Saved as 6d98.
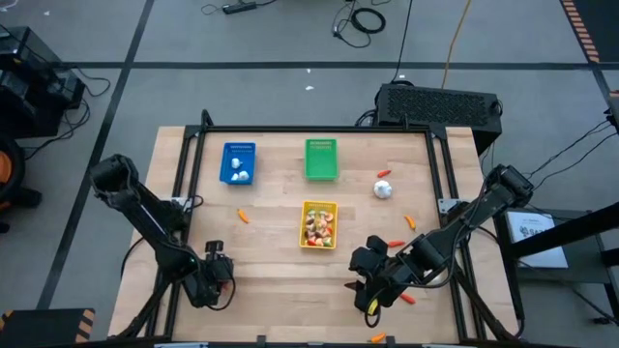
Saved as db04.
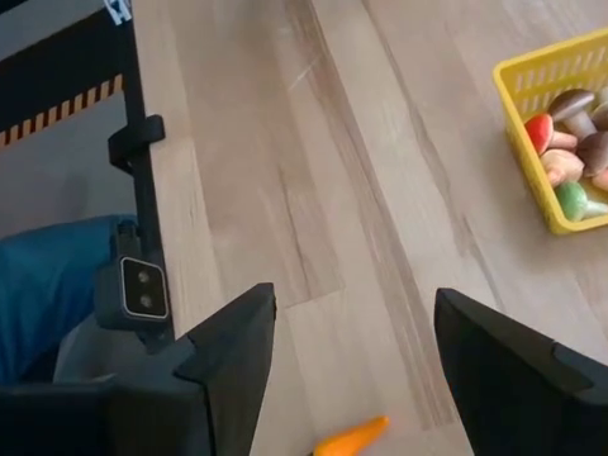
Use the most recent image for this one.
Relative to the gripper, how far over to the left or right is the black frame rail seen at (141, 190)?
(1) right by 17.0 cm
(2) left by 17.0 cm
2

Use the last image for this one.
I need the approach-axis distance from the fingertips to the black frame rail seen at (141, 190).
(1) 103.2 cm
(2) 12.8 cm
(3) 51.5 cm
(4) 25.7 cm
4

